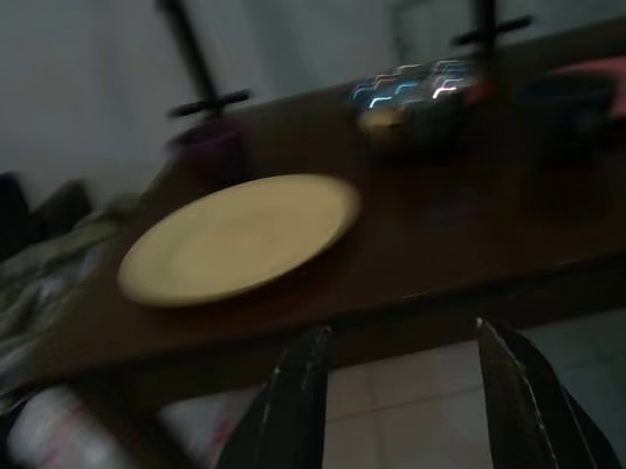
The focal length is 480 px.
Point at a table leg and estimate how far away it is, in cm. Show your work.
Pixel: (152, 449)
Endpoints: (130, 456), (164, 428)
Size in the image = sqrt((164 - 130)^2 + (456 - 428)^2) = 44 px
Real size: about 4.1 cm
Distance = focal length * real size / size in the image = 480 * 4.1 / 44 = 44.7 cm
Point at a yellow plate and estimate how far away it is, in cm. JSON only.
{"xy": [254, 230], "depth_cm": 48.3}
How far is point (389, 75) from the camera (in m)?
0.578
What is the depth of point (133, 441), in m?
0.428
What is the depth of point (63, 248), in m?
1.173
